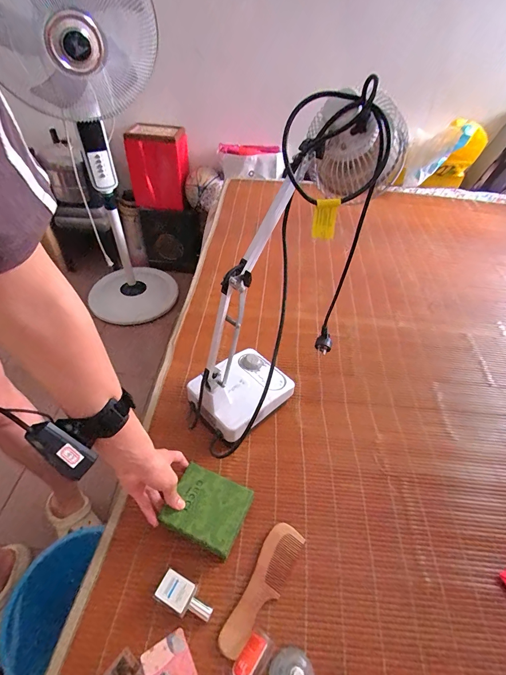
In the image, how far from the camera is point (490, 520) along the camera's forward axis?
21.89 inches

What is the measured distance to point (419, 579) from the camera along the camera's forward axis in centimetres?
49.2

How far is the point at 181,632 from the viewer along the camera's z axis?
42.8 cm

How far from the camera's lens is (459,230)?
1093 mm

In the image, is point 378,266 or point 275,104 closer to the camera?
point 378,266

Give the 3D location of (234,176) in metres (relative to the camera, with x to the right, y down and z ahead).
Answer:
(-0.077, -0.690, 1.416)

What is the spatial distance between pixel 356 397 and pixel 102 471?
2.504 feet

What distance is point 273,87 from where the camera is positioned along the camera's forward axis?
4.251ft

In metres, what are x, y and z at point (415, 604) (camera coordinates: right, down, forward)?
(0.232, 0.381, 0.470)

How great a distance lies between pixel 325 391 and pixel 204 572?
0.423 m

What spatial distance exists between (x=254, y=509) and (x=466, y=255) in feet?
3.268

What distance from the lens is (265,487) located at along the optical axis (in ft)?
1.893

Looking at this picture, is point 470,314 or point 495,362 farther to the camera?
point 470,314

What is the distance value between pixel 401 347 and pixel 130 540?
27.24 inches

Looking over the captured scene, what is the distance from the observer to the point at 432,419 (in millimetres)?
681

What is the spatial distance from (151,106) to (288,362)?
52.96 inches

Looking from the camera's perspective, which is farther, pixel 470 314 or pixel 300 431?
pixel 470 314

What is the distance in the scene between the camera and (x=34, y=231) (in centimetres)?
26.1

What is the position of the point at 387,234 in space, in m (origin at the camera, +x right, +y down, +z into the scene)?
(0.433, -0.330, 1.060)

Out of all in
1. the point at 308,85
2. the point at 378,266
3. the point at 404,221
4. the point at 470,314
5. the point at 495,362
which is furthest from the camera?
the point at 308,85

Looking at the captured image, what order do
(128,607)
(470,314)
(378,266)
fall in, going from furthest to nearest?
(378,266), (470,314), (128,607)

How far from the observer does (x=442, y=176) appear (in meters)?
1.261

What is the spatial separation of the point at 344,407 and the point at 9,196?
0.654 metres
